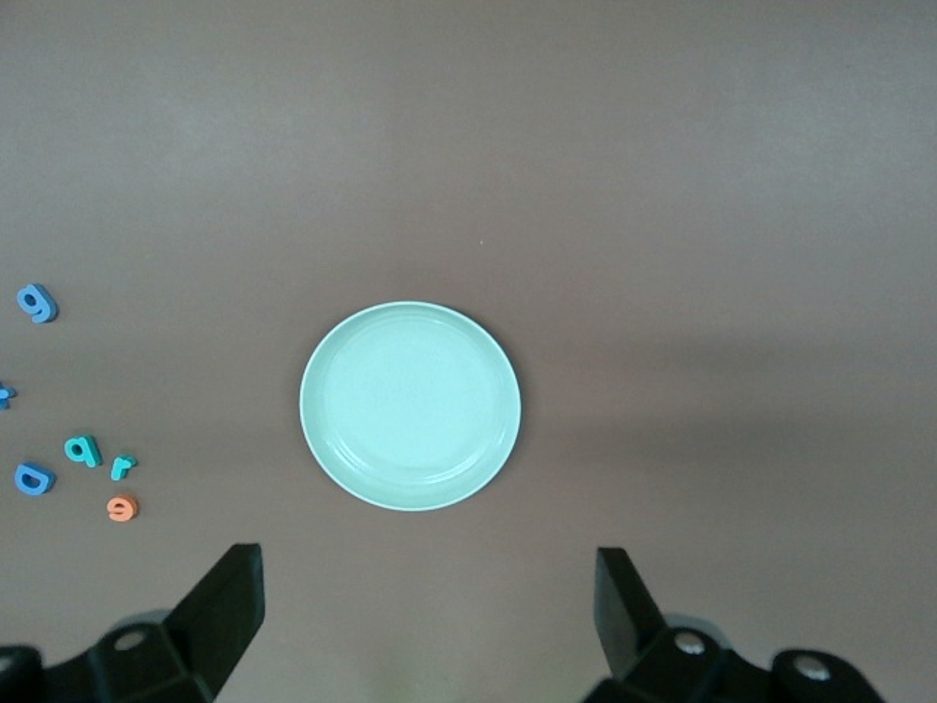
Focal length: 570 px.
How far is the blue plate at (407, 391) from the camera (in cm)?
51.6
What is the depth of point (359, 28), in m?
0.459
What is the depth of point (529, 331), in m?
0.515
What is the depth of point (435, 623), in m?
0.592
